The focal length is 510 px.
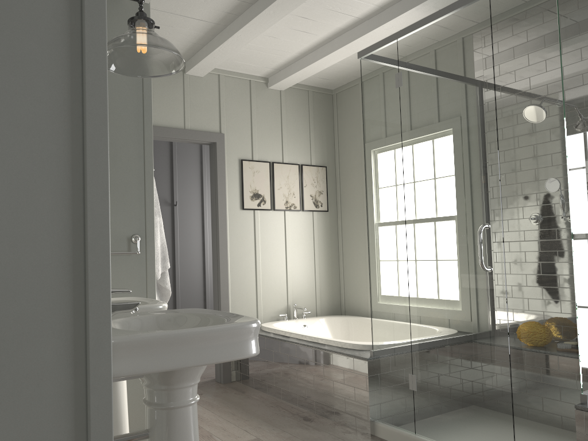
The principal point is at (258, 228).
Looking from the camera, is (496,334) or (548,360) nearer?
(548,360)

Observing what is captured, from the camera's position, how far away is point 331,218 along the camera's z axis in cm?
515

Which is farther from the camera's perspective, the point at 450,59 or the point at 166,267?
the point at 166,267

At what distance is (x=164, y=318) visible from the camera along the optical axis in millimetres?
1910

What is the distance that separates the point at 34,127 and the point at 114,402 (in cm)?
157

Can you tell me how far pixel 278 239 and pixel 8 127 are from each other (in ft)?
12.4

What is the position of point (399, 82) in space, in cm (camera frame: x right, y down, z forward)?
(81, -83, 291)

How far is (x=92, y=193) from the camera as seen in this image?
3.85 ft

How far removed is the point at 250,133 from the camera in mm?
4703

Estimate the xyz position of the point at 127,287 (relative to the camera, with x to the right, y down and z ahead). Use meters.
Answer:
(-0.77, 0.35, 2.99)

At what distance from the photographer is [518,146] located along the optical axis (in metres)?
2.30

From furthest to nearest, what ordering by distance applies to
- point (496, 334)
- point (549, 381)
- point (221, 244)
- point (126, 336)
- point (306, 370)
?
point (221, 244), point (306, 370), point (496, 334), point (549, 381), point (126, 336)

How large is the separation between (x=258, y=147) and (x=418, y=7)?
190 cm

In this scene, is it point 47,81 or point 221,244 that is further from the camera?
point 221,244

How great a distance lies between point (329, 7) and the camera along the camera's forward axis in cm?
348

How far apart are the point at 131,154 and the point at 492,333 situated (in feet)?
7.20

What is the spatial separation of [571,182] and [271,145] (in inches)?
118

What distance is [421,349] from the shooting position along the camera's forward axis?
9.10ft

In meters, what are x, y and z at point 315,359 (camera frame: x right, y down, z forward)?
(0.39, 0.90, 3.49)

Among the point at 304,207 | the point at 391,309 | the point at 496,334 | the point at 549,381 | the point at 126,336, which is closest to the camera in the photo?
the point at 126,336

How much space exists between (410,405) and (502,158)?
4.69 ft

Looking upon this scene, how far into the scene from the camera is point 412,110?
2.83 m

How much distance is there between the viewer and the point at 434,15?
2691 millimetres
